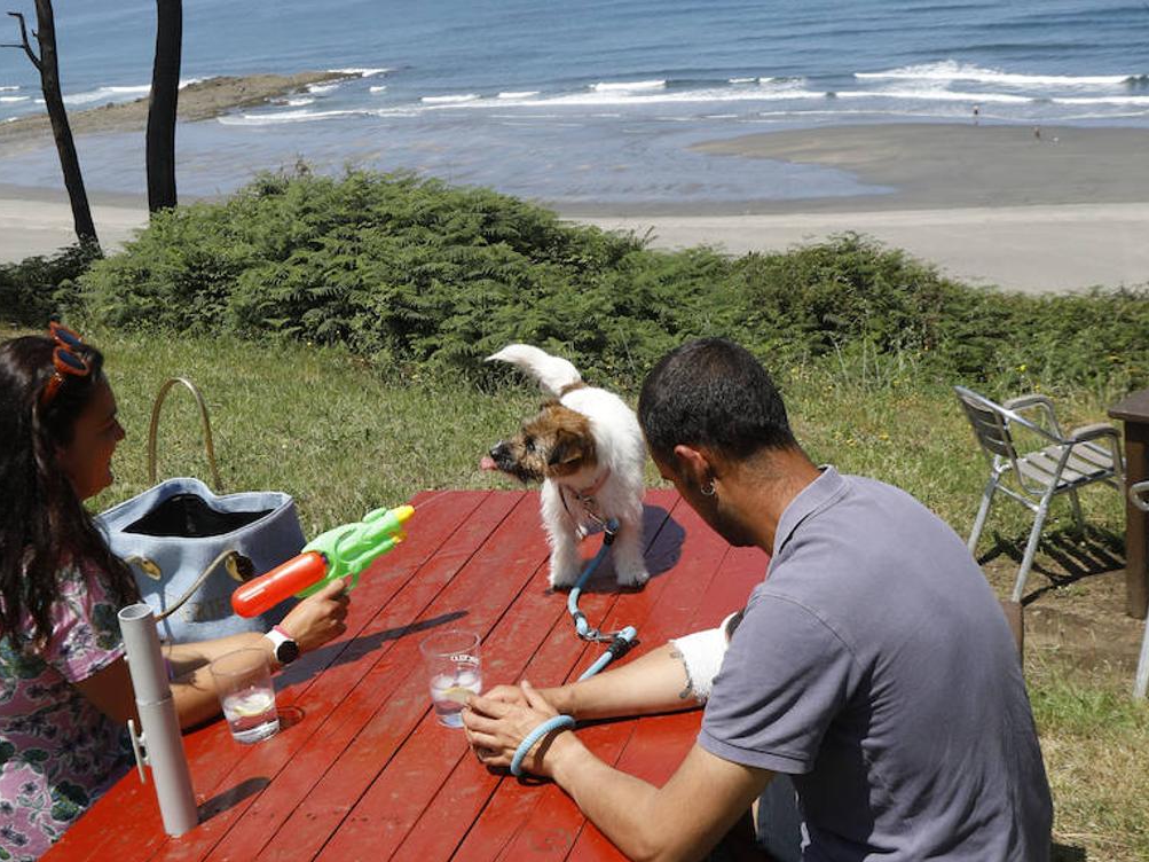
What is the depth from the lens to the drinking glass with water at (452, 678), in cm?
306.6
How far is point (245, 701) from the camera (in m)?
3.037
